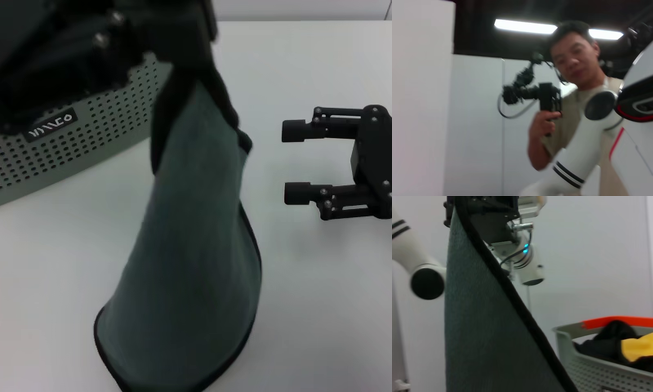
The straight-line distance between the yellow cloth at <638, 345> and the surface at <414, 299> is 0.594 meters.
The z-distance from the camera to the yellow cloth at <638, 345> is 0.486 meters.
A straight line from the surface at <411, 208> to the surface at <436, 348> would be 0.405 meters long.
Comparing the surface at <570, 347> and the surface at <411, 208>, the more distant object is the surface at <411, 208>.
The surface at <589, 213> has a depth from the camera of 0.754 meters.
